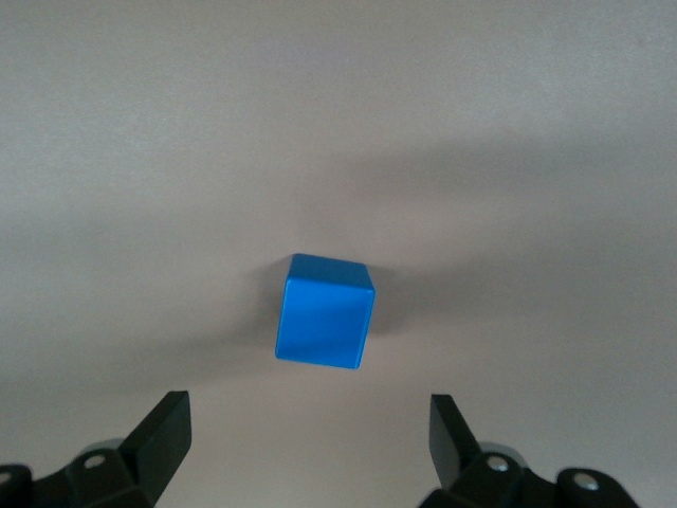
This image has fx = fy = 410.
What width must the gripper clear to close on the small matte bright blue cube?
about 4.9cm
